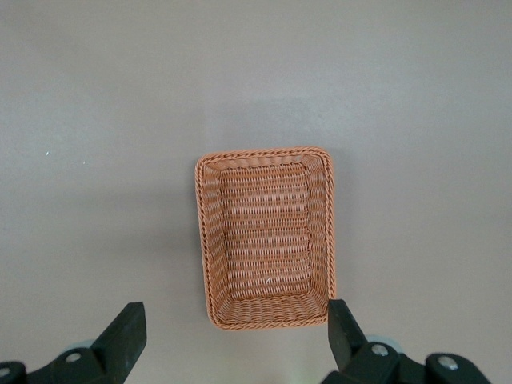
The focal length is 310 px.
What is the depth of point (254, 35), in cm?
56.2
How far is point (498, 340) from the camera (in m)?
0.650
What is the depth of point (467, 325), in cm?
64.6
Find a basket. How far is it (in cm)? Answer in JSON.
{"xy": [266, 210], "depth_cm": 61.2}
